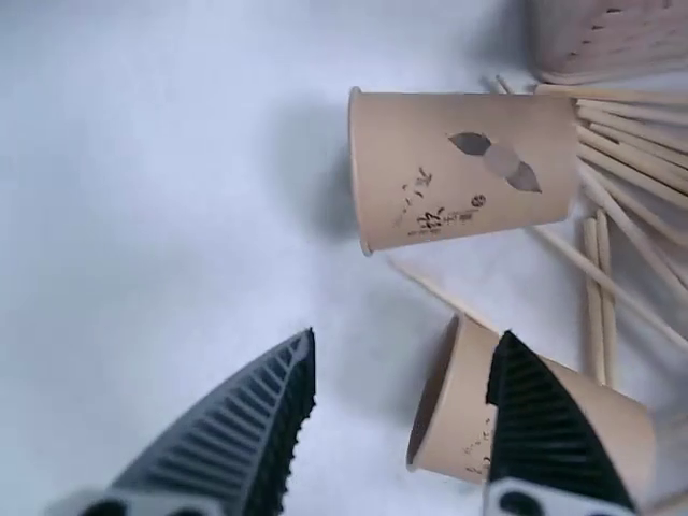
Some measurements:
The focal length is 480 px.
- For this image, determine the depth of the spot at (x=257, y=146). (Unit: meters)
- 0.262 meters
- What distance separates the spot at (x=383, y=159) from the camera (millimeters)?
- 176 millimeters
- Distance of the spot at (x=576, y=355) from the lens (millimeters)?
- 244 millimeters
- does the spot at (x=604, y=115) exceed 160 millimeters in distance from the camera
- yes
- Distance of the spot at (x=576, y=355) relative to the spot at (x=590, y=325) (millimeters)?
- 17 millimeters
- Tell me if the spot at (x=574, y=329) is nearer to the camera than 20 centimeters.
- no
